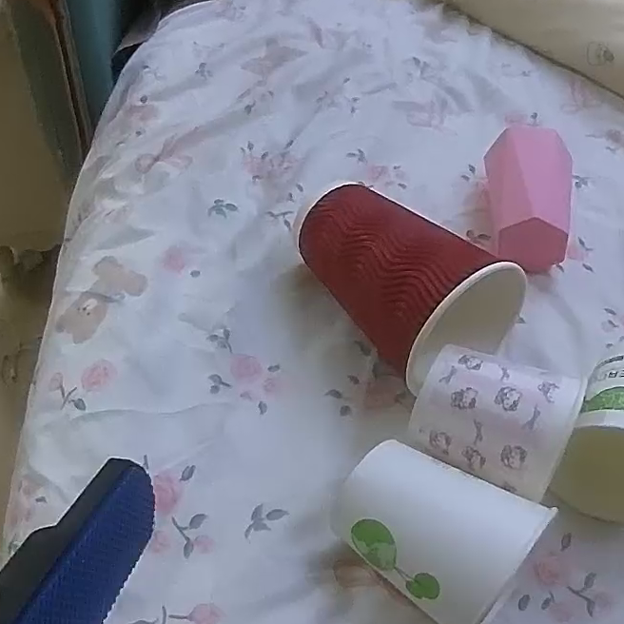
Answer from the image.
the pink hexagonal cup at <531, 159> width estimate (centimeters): 5.7
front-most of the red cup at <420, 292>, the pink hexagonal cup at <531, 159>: red cup
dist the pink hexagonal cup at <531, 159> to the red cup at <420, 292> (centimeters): 17.4
